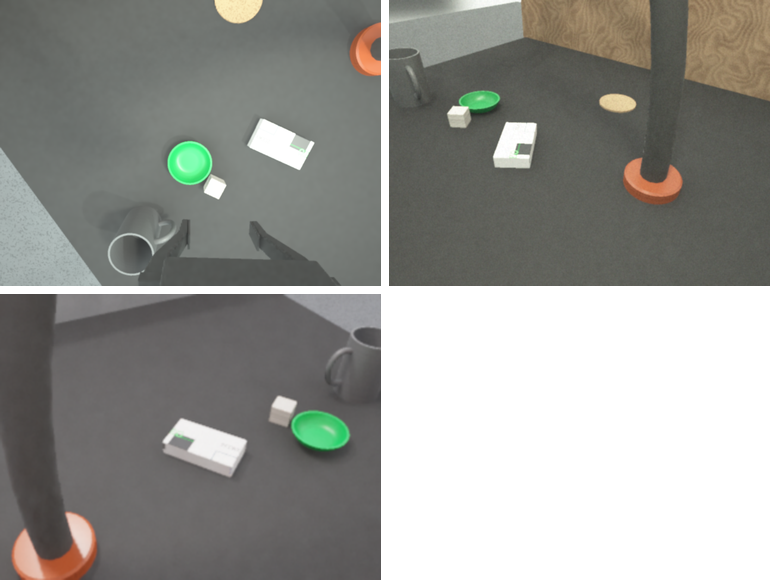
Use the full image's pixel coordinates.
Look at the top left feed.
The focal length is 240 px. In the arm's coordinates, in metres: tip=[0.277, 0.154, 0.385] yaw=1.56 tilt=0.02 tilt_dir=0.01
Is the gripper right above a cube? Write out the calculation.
Cube: at (214, 186)
Where the gripper would land: (200, 148)
Offset right in the picture ≈ 0.028 m
Offset up in the picture ≈ -0.068 m
Picture right, in the arm's axes = (cos(yaw), sin(yaw)) = (cos(1.56), sin(1.56)) = (0.011, 1.000)
Picture up, in the arm's axes = (-sin(yaw), cos(yaw)) = (-1.000, 0.011)
Move = offset right × picture right + offset up × picture up = 0.028 × (0.011, 1.000) + (-0.068) × (-1.000, 0.011) = (0.068, 0.027) m
Target = tip + move = (0.277, 0.154) + (0.068, 0.027) = (0.345, 0.181) m
Distance to move = √(0.068² + 0.027²) = 0.073 m
Lined up (within 0.02 m)? 0.073 ≥ 0.02, so no
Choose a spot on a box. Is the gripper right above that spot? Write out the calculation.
Box: at (280, 143)
Where the gripper would land: (200, 148)
Offset right in the picture ≈ 0.148 m
Offset up in the picture ≈ 0.017 m
Picture right, in the arm's axes = (cos(yaw), sin(yaw)) = (cos(1.56), sin(1.56)) = (0.011, 1.000)
Picture up, in the arm's axes = (-sin(yaw), cos(yaw)) = (-1.000, 0.011)
Move = offset right × picture right + offset up × picture up = 0.148 × (0.011, 1.000) + 0.017 × (-1.000, 0.011) = (-0.015, 0.148) m
Target = tip + move = (0.277, 0.154) + (-0.015, 0.148) = (0.262, 0.302) m
Distance to move = √((-0.015)² + 0.148²) = 0.149 m
Lined up (within 0.02 m)? 0.149 ≥ 0.02, so no
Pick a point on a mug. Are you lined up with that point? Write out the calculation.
Mug: at (134, 247)
Where the gripper would land: (200, 148)
Offset right in the picture ≈ -0.124 m
Offset up in the picture ≈ -0.196 m
Picture right, in the arm's axes = (cos(yaw), sin(yaw)) = (cos(1.56), sin(1.56)) = (0.011, 1.000)
Picture up, in the arm's axes = (-sin(yaw), cos(yaw)) = (-1.000, 0.011)
Move = offset right × picture right + offset up × picture up = -0.124 × (0.011, 1.000) + (-0.196) × (-1.000, 0.011) = (0.195, -0.126) m
Target = tip + move = (0.277, 0.154) + (0.195, -0.126) = (0.472, 0.028) m
Distance to move = √(0.195² + (-0.126)²) = 0.232 m
Lined up (within 0.02 m)? 0.232 ≥ 0.02, so no
